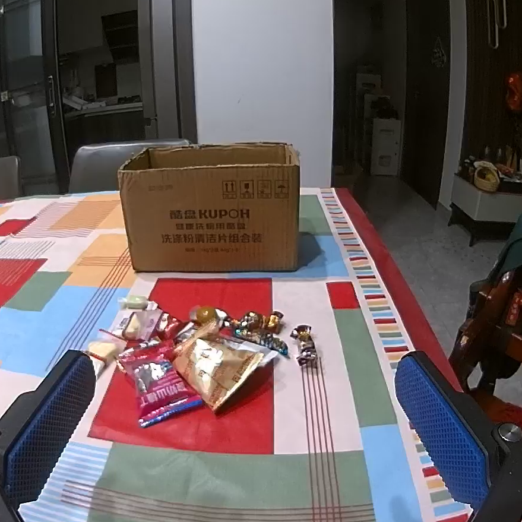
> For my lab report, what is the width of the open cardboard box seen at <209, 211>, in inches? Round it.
9 in
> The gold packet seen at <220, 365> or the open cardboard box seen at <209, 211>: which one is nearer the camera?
the gold packet
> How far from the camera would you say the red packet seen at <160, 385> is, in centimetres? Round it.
30 cm
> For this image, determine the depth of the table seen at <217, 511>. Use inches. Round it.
8 in
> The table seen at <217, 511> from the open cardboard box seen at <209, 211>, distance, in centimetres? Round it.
35 cm
